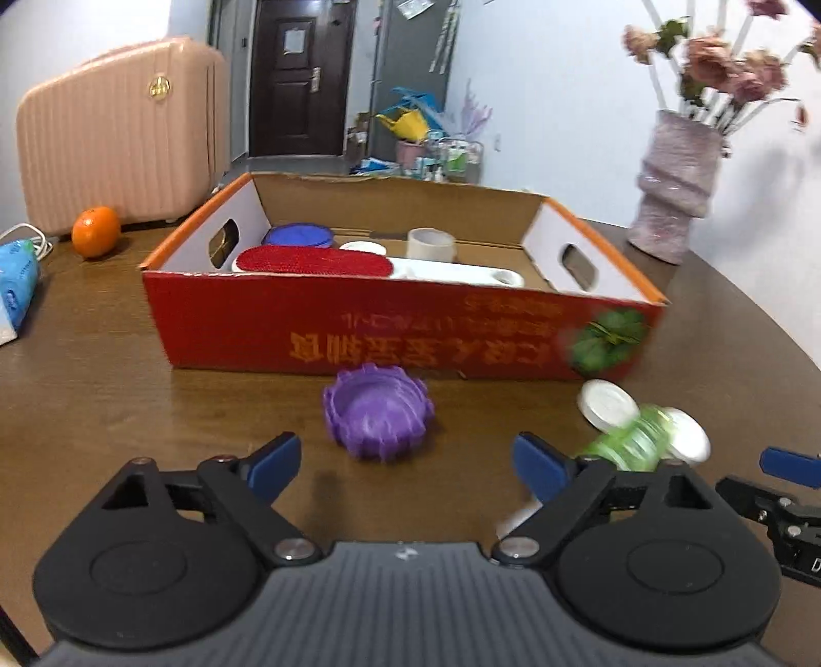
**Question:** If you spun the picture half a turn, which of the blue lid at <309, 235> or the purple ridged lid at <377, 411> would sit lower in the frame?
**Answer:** the blue lid

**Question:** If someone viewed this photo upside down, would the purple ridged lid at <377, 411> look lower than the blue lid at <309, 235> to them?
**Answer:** no

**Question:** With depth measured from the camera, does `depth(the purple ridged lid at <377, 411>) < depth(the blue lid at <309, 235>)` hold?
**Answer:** yes

